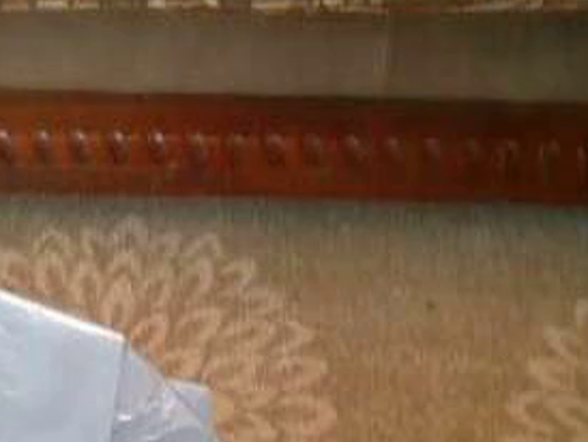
From where this photo was taken, how far away is the point at (307, 174), in m?
The camera is 0.715m from the point at (307, 174).

In three-dimensional space, how far apart are the point at (174, 110) and the point at (26, 26), in m?
It comes to 0.150m.

From the camera, how far is the point at (449, 101), in m?
I'd say 0.713m.

Say how far the point at (127, 140) is from the point at (503, 325). Give it in m.
Somewhere around 0.408m.

i need the depth for the point at (335, 26)
Give it in m.
That's 0.663m.

For this image, determine the depth of the point at (127, 140). Give it in m.
The point at (127, 140) sits about 0.690m away.

Checking: how far is the point at (26, 26) from my camera right now, in m?
Roughly 0.634m from the viewpoint.

